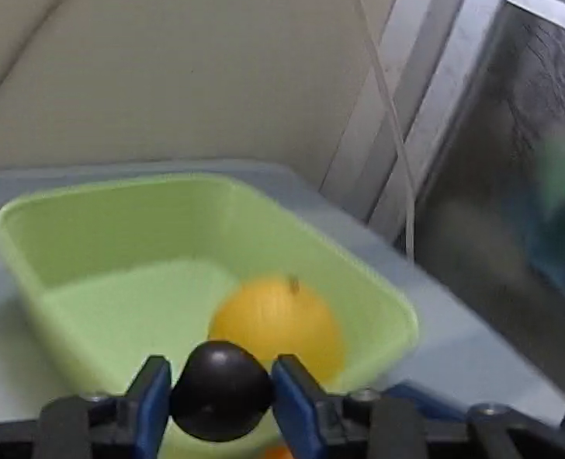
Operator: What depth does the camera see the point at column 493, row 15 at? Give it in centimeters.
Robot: It's about 52.5 centimeters away.
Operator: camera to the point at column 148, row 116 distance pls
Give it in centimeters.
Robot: Approximately 47.4 centimeters.
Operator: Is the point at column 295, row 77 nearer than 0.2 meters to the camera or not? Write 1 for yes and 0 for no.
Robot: 0
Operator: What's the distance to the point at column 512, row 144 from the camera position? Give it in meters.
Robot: 0.539 meters, roughly.
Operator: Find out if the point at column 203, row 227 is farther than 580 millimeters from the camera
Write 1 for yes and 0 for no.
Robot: 0
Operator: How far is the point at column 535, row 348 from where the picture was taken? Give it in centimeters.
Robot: The camera is 54.2 centimeters from the point at column 535, row 348.
